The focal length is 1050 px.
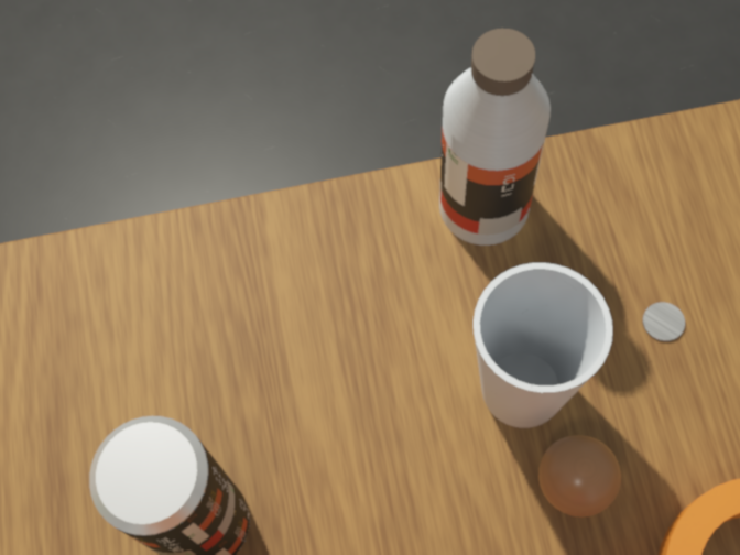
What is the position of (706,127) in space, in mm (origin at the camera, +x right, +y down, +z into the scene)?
(211, -94, 665)

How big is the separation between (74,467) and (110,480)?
15.2 centimetres

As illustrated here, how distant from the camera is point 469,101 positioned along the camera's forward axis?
0.53 metres

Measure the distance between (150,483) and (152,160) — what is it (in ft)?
3.75

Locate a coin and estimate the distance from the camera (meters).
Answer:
(663, 322), 0.614 meters

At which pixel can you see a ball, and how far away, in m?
(579, 476), 0.542 m

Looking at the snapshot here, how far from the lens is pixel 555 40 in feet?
5.24

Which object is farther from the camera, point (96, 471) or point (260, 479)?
point (260, 479)

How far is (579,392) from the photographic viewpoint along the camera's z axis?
1.977ft

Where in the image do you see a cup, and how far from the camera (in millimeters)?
(539, 340), 590 millimeters

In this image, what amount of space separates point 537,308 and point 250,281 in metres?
0.18

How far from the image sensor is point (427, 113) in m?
1.56

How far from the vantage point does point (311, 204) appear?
656 millimetres

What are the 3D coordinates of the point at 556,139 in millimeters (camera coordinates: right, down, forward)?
(118, -87, 666)

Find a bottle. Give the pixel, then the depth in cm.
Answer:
(492,140), 53.1 cm

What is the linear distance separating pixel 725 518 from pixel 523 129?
0.745 ft

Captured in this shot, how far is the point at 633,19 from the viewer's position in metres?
1.60

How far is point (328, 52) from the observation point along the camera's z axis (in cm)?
160.6

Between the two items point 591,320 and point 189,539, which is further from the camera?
point 591,320

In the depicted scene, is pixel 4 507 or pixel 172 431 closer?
pixel 172 431

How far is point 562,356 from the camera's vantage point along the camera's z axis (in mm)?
583
